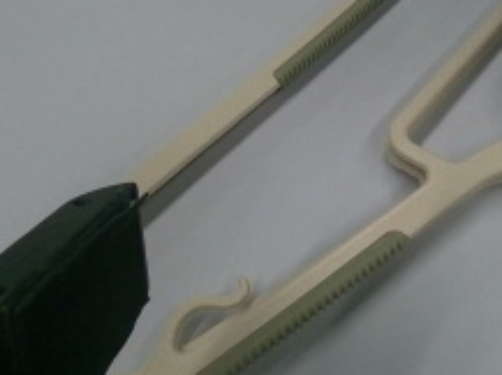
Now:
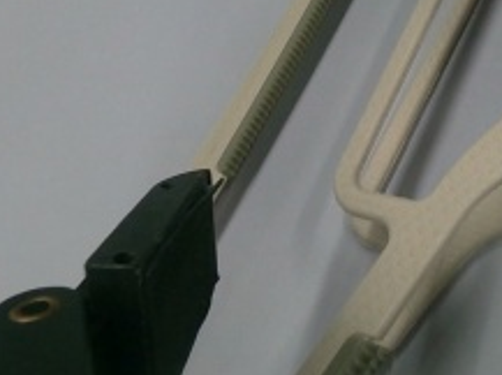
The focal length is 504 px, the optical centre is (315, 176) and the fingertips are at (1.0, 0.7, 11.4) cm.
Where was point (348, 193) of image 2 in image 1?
[400, 142]
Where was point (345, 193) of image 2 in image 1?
[398, 141]
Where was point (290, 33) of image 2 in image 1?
out of view
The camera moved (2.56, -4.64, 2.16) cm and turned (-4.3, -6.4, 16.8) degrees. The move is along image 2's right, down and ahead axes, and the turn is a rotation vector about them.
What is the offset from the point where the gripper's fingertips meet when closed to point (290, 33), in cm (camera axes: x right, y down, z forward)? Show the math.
Match in image 1: out of view, so can't triangulate
Depth ≈ 17.9 cm
Right of the camera = (x - centre x) * depth / focal length = (290 - 315) * 17.9 / 504 = -0.9 cm
Down from the camera = (y - centre y) * depth / focal length = (33 - 176) * 17.9 / 504 = -5.1 cm
From the fingertips = (right, down, depth) - fingertips = (-0.9, -5.1, 17.9) - (1.0, 0.7, 11.4) = (-1.9, -5.8, 6.5) cm
If I closed now, would that point be between the fingertips? no
